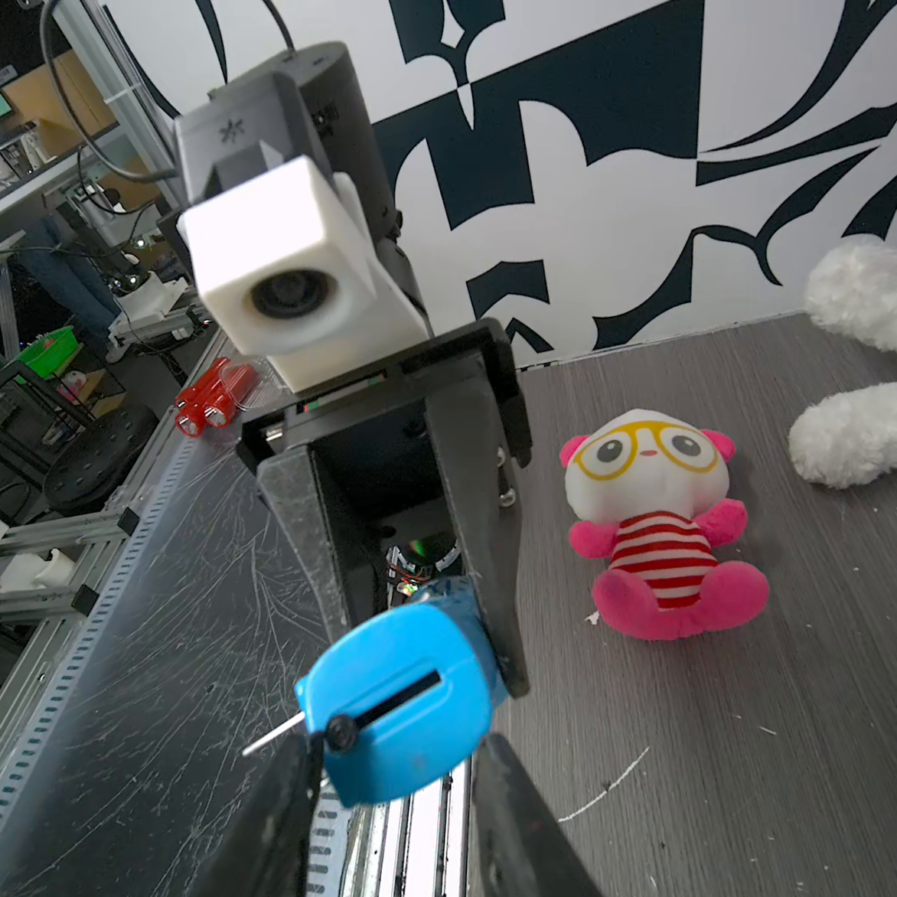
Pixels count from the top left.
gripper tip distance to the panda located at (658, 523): 13.7 inches.
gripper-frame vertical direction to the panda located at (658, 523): Down.
